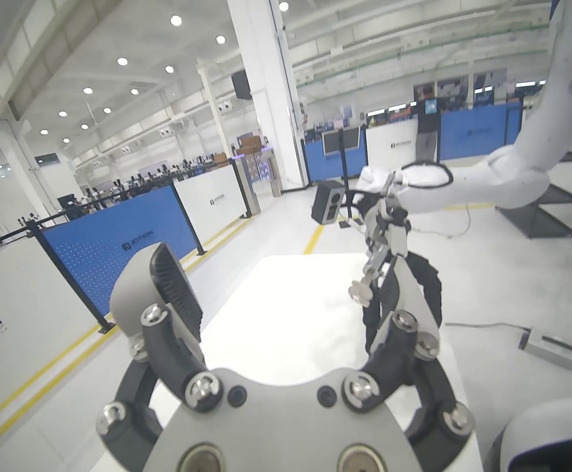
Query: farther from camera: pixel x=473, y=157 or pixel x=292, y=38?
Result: Pixel x=292, y=38.
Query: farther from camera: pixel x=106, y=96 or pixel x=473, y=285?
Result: Pixel x=106, y=96.
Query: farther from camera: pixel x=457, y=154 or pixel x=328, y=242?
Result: Pixel x=457, y=154.
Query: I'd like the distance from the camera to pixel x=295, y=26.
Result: Approximately 3.85 metres.
